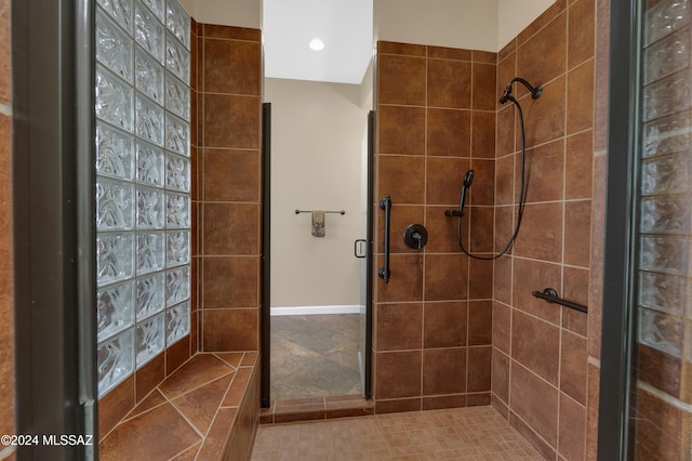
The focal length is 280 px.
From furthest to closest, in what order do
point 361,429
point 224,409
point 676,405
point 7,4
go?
point 361,429 > point 224,409 > point 676,405 > point 7,4

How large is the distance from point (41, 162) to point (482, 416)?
6.48 ft

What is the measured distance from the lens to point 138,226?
3.39 ft

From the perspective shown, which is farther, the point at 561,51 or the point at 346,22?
the point at 346,22

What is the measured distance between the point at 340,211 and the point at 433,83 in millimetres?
1825

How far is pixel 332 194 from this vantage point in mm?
3184

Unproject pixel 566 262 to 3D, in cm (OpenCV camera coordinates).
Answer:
(94, 14, 120)

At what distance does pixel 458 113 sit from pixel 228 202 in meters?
1.33

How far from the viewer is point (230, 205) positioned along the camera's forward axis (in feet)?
4.68

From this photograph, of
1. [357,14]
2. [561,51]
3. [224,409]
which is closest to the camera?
[224,409]

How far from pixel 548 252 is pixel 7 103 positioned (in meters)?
1.61

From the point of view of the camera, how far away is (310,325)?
111 inches

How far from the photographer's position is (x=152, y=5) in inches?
43.5

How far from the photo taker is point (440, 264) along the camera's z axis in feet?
5.19

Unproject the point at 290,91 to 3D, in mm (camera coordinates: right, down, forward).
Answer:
(-607, -1514, 3078)

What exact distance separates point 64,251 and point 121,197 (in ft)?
2.83

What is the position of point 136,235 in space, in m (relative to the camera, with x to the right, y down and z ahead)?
(-0.76, 0.02, 1.02)

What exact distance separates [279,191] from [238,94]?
174 cm

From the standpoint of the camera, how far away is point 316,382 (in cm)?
179

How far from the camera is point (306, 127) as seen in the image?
123 inches

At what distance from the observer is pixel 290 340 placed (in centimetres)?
246

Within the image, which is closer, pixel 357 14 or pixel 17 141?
pixel 17 141

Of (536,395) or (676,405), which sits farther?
(536,395)
